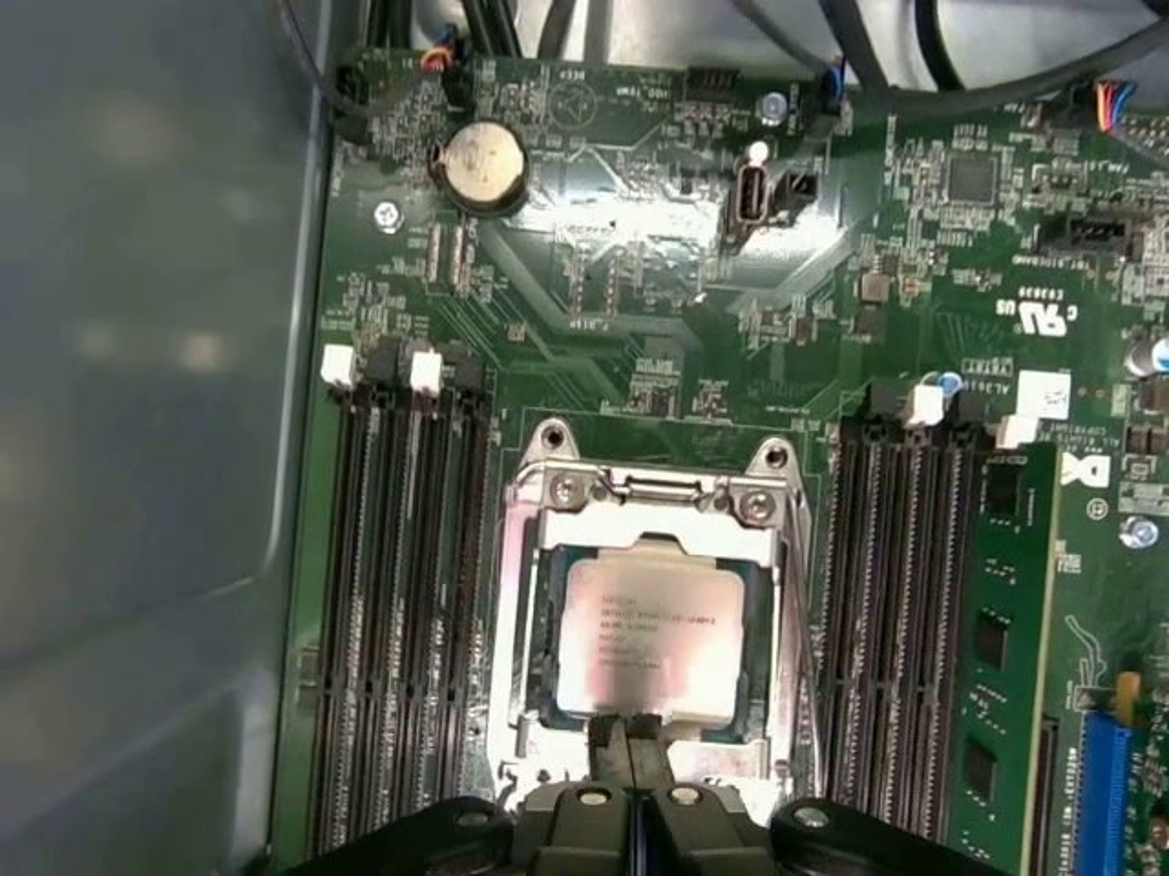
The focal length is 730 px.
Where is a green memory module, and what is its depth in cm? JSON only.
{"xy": [1007, 637], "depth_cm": 15.9}
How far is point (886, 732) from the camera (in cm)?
17.9
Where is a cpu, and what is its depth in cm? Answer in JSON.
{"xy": [649, 637], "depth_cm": 17.4}
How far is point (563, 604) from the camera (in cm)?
17.6
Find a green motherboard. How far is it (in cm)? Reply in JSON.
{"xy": [603, 276], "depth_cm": 18.4}
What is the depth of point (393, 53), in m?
0.185
